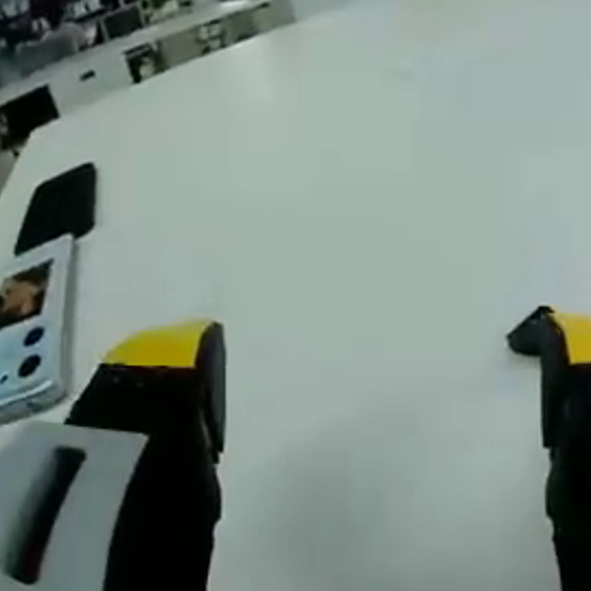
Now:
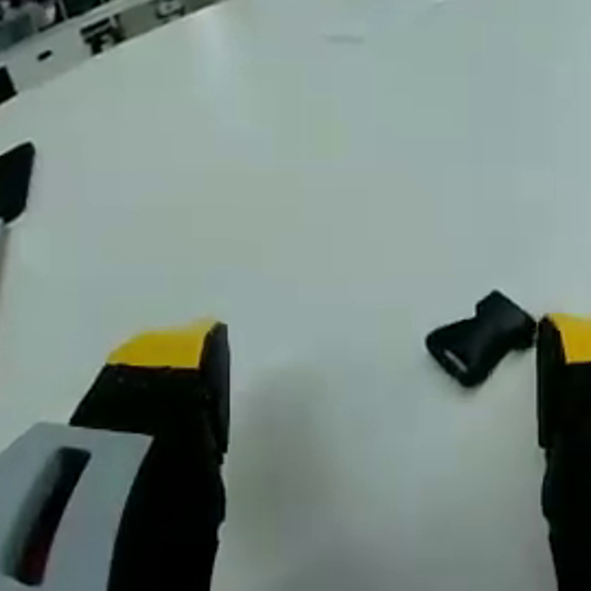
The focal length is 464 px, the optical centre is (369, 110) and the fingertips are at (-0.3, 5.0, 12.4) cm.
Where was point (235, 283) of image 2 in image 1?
[287, 298]
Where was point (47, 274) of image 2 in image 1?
[118, 289]
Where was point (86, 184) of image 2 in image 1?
[158, 207]
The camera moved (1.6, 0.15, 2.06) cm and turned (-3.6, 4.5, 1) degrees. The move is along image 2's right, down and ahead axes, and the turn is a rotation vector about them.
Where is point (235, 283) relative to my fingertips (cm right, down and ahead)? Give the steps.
Same point in image 1: (287, 298)
Lens distortion: too large to triangulate
Depth ≈ 16.4 cm
Right of the camera ≈ -5.2 cm
Down from the camera ≈ 6.6 cm
From the fingertips = (right, down, depth) - fingertips = (-5.2, 6.6, 16.4) - (-0.3, 5.0, 12.4) = (-4.9, 1.6, 4.0) cm
Between the fingers? no
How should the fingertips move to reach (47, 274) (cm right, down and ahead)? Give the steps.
Same point in image 1: (118, 289)
Lens distortion: too large to triangulate
Depth ≈ 18.2 cm
Right of the camera ≈ -16.3 cm
Down from the camera ≈ 8.3 cm
From the fingertips = (right, down, depth) - fingertips = (-16.3, 8.3, 18.2) - (-0.3, 5.0, 12.4) = (-16.0, 3.3, 5.8) cm
Between the fingers? no
